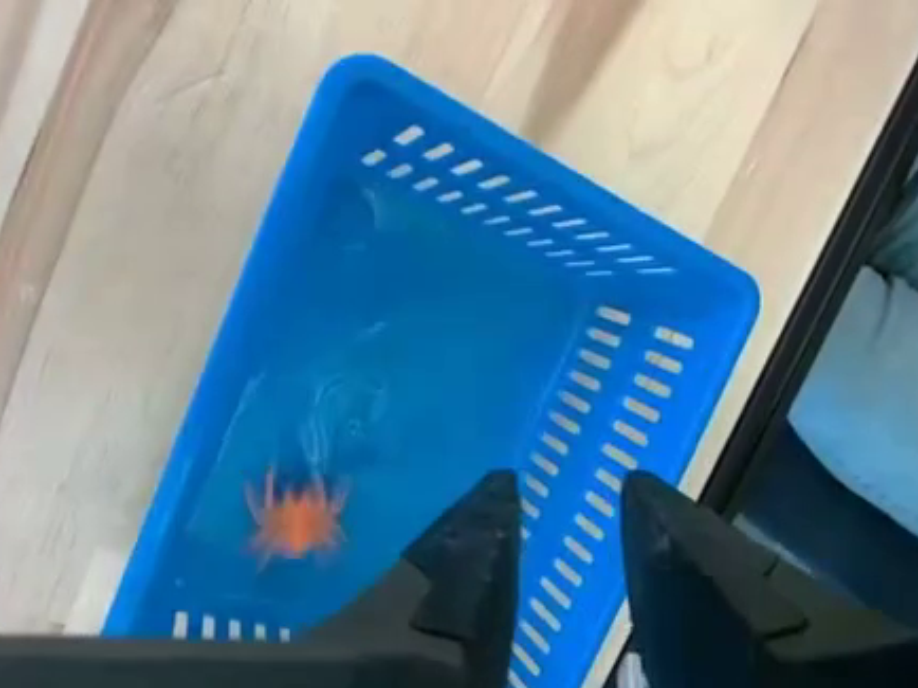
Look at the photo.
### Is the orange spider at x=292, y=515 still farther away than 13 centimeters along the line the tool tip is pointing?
Nope.

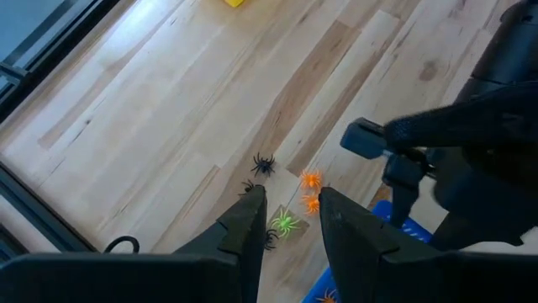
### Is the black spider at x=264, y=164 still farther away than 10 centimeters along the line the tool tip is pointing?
Yep.

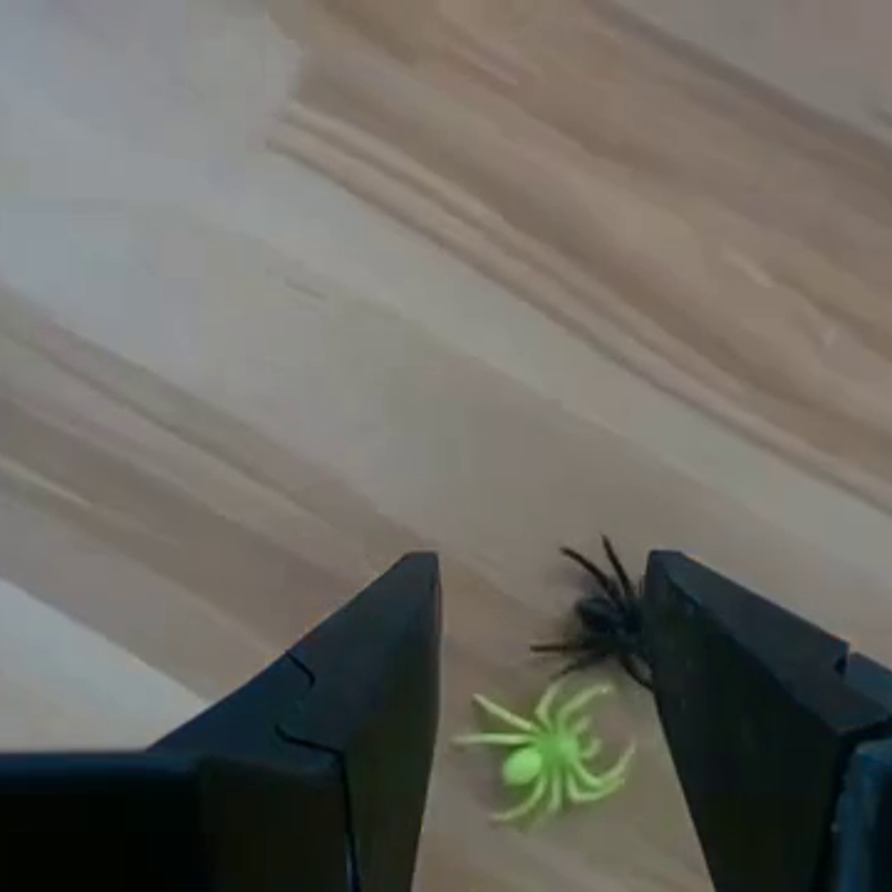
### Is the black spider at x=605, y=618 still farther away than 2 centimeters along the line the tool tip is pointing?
Yep.

